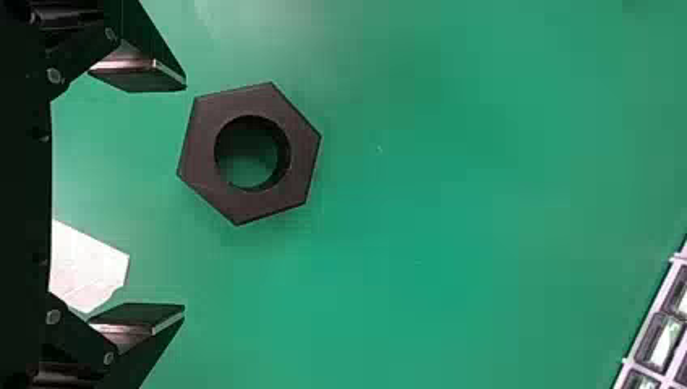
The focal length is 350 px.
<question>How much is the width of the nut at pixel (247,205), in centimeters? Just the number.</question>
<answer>8.5</answer>
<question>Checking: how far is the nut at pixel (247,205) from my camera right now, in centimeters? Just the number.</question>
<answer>24.0</answer>
